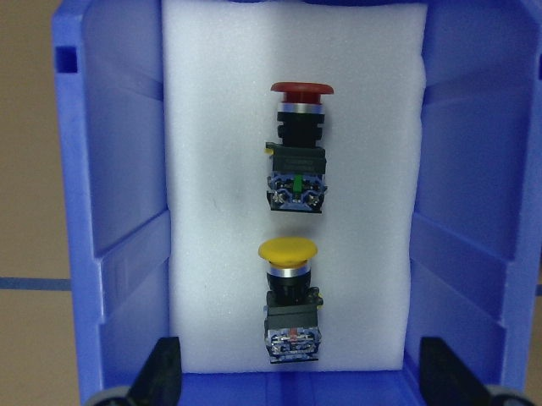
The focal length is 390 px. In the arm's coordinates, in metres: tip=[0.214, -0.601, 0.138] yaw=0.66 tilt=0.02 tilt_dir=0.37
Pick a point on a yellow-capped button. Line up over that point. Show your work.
Yellow-capped button: pixel (288, 288)
Going straight down, the gripper lands at: (291, 278)
Error right in the image ≈ -0.002 m
Error up in the image ≈ -0.007 m
Image right, in the arm's axes = (cos(yaw), sin(yaw)) = (cos(0.66), sin(0.66)) = (0.790, 0.613)
Image up, in the arm's axes = (-sin(yaw), cos(yaw)) = (-0.613, 0.790)
Move = error right · image right + error up · image up = -0.002 · (0.790, 0.613) + (-0.007) · (-0.613, 0.790) = (0.003, -0.007) m
Goal = tip + move = (0.214, -0.601) + (0.003, -0.007) = (0.217, -0.608) m
Length of the move = √(0.003² + (-0.007)²) = 0.008 m
Lined up before moving (within 0.02 m)? 0.008 < 0.02, so yes
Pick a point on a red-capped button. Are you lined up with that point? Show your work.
Red-capped button: pixel (298, 144)
Going straight down, the gripper lands at: (291, 278)
Error right in the image ≈ 0.006 m
Error up in the image ≈ 0.084 m
Image right, in the arm's axes = (cos(yaw), sin(yaw)) = (cos(0.66), sin(0.66)) = (0.790, 0.613)
Image up, in the arm's axes = (-sin(yaw), cos(yaw)) = (-0.613, 0.790)
Move = error right · image right + error up · image up = 0.006 · (0.790, 0.613) + 0.084 · (-0.613, 0.790) = (-0.047, 0.070) m
Goal = tip + move = (0.214, -0.601) + (-0.047, 0.070) = (0.167, -0.531) m
Length of the move = √((-0.047)² + 0.070²) = 0.084 m
Lined up (within 0.02 m)? 0.084 ≥ 0.02, so no
